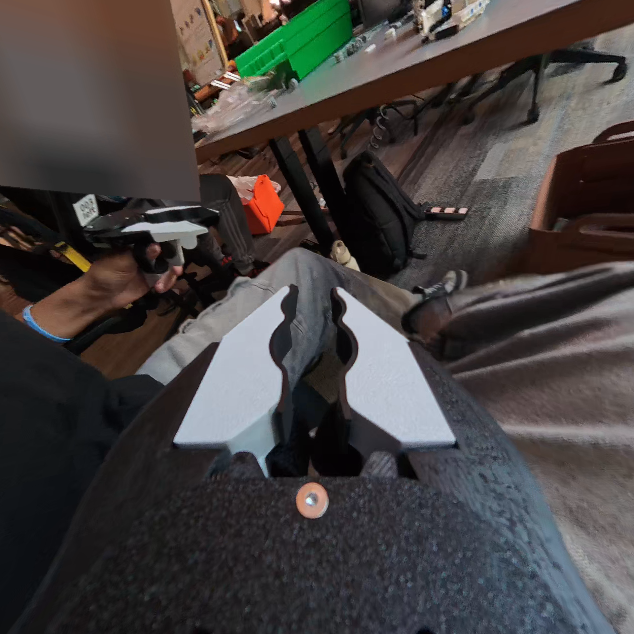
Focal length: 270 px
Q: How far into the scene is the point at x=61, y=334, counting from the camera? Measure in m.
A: It's roughly 0.383 meters from the lens.
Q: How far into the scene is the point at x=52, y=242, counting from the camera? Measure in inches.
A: The camera is 34.2 inches from the point at x=52, y=242.
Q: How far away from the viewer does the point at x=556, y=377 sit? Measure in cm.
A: Roughly 14.6 centimeters from the viewpoint.
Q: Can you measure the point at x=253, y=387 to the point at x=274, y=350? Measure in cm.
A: Approximately 1.9 centimeters.
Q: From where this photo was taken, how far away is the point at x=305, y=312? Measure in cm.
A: Estimated at 40.1 centimeters.
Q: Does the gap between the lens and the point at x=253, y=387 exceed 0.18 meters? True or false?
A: False.
